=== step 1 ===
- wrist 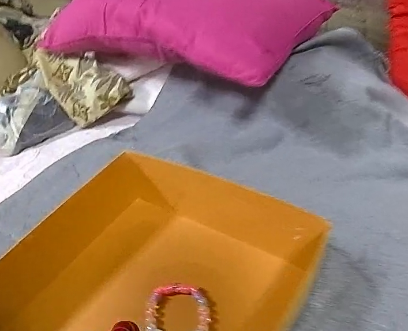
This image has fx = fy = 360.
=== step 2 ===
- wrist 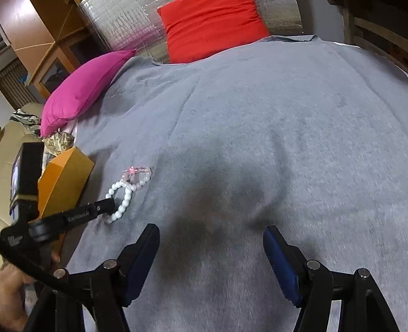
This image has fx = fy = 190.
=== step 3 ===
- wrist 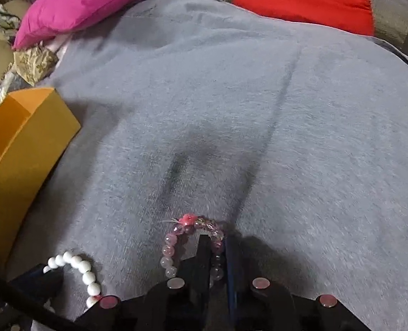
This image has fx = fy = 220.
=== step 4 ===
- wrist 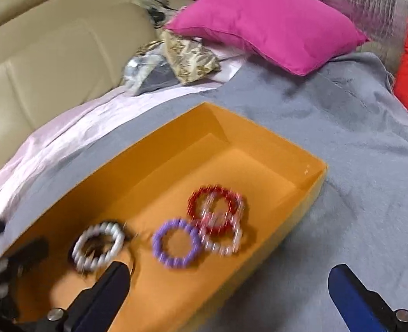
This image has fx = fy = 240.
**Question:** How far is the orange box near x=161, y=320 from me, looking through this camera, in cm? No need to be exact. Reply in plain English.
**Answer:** The camera is 19 cm from the orange box near x=161, y=320.

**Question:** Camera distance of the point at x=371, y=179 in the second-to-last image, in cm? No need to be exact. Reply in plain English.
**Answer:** Close to 13 cm.

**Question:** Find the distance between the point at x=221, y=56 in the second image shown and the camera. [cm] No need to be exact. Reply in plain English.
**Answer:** 46 cm or so.

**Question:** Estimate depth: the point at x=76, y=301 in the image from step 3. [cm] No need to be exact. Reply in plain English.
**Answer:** 12 cm from the camera.

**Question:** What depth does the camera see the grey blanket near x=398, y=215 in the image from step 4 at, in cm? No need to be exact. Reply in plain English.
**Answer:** About 24 cm.

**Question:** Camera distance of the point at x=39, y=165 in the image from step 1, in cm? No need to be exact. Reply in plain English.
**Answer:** Looks like 46 cm.

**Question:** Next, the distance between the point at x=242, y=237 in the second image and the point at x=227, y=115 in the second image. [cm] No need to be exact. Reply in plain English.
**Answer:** Looks like 17 cm.

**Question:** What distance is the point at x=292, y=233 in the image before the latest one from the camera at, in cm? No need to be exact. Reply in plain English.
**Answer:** Roughly 12 cm.

